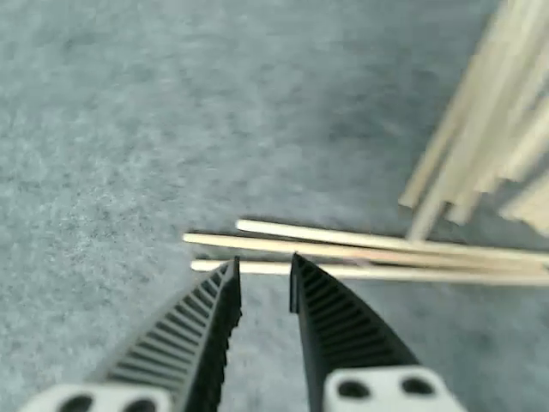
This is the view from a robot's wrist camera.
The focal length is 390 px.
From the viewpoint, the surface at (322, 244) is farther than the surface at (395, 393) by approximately 14 centimetres.
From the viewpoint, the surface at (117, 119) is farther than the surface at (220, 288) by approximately 10 centimetres.
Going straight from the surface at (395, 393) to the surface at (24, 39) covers 25 centimetres.
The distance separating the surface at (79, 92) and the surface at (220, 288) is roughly 16 centimetres.
